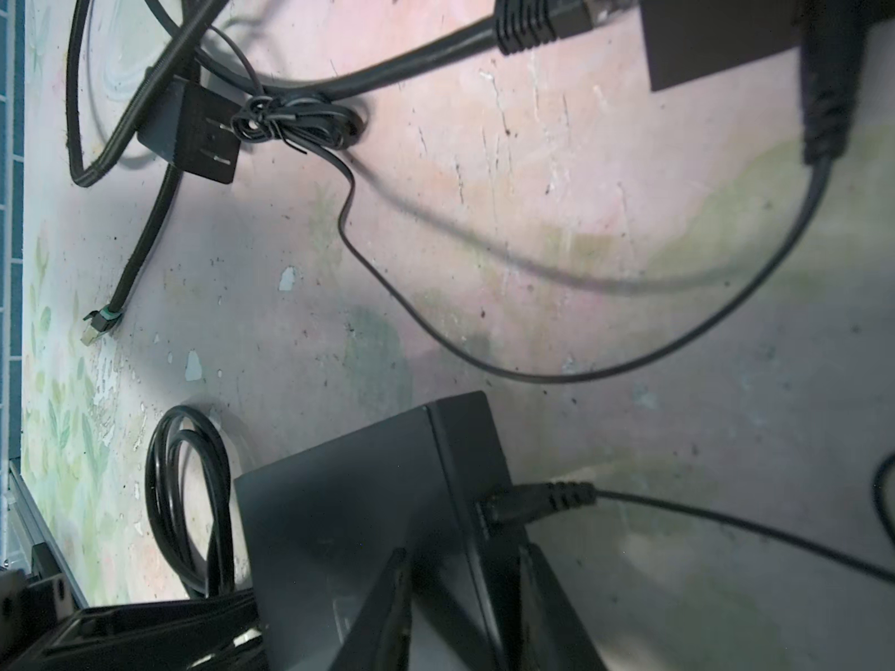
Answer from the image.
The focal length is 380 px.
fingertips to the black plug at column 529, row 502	2.6 centimeters
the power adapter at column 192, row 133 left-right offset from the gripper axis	11.7 centimeters to the left
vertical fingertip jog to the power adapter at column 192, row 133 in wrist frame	9.3 centimeters up
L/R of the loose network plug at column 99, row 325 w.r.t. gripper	left
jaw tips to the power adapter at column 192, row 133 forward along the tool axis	13.0 centimeters
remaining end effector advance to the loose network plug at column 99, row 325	19.2 centimeters
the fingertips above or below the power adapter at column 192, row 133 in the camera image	below
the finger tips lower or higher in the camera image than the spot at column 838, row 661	higher
